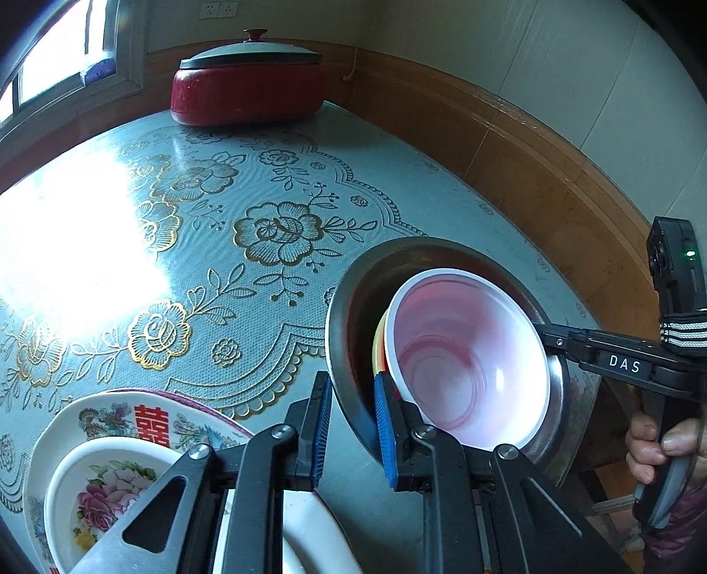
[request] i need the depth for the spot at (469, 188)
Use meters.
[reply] 0.400 meters
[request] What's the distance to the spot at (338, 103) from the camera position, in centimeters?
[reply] 120.8 centimeters
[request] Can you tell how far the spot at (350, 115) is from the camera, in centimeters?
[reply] 50.8 centimeters
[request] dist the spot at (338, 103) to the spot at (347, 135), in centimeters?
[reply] 114.5 centimeters
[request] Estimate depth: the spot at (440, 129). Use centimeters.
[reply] 95.3 centimeters
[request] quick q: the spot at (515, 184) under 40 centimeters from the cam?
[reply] nope
